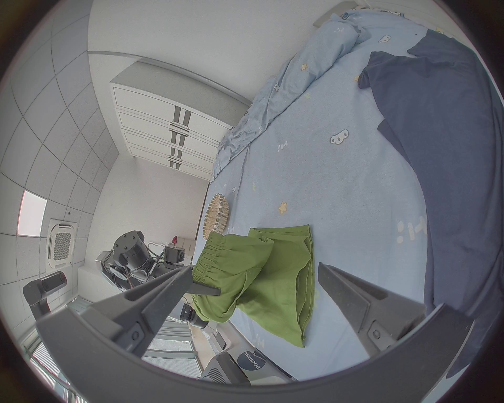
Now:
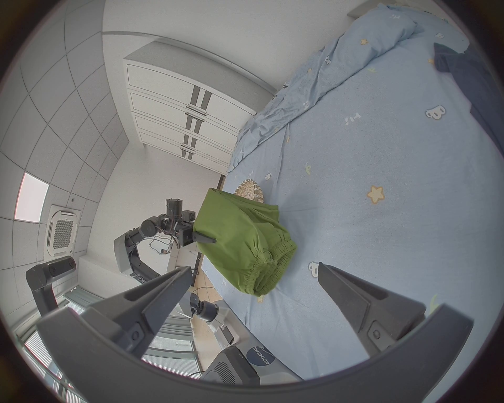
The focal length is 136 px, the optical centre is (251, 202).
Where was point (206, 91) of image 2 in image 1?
[186, 110]
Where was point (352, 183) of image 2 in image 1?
[272, 199]
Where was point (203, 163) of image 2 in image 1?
[190, 172]
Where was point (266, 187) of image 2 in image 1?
[231, 199]
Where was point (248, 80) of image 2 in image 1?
[225, 95]
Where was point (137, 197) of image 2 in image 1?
[130, 207]
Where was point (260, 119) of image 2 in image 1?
[231, 137]
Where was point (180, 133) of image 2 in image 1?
[166, 146]
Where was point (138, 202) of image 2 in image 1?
[132, 212]
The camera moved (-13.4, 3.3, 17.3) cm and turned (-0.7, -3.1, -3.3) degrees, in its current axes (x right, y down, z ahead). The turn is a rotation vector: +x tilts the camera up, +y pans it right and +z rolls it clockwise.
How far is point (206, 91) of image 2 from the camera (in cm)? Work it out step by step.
Same point in image 1: (186, 110)
Lens distortion: too large to triangulate
Depth by eye: about 101.4 cm
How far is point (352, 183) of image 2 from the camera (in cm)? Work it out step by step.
Same point in image 1: (272, 199)
Lens distortion: too large to triangulate
Depth by eye: about 26.2 cm
